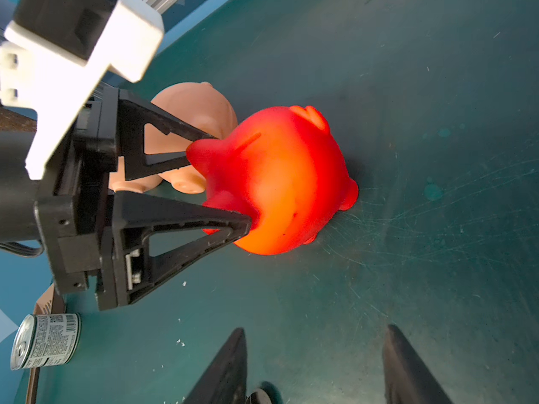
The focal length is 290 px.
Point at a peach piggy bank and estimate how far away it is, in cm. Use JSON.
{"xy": [193, 102], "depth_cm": 31.1}
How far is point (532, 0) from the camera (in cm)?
22.0
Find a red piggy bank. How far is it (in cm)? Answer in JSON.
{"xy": [275, 171], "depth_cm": 19.7}
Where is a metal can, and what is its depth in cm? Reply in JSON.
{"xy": [45, 341], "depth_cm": 45.2}
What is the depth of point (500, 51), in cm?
22.3
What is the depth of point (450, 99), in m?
0.234
